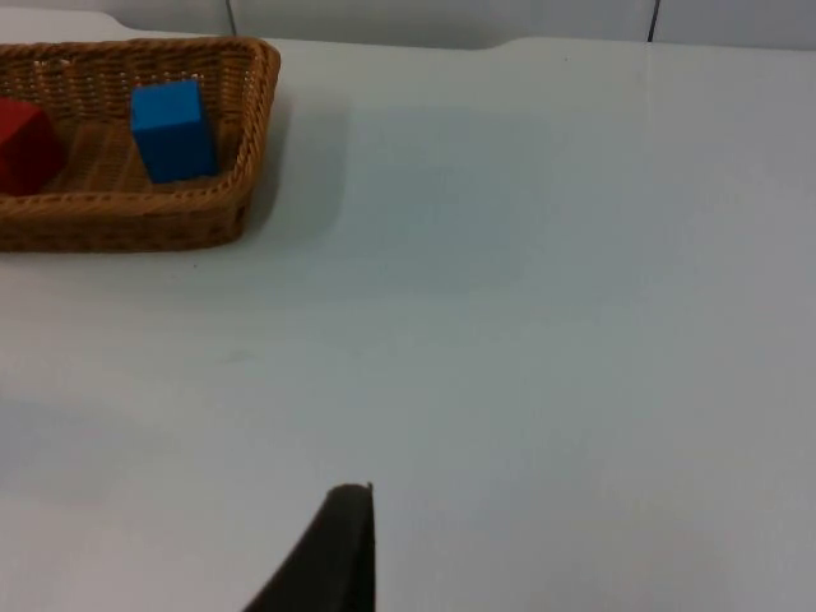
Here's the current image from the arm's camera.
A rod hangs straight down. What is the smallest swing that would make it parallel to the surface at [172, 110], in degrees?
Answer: 88
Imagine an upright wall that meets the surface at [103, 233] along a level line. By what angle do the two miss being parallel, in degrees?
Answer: 15
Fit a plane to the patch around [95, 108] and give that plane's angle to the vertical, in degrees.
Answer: 19
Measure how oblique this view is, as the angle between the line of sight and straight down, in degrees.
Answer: 41
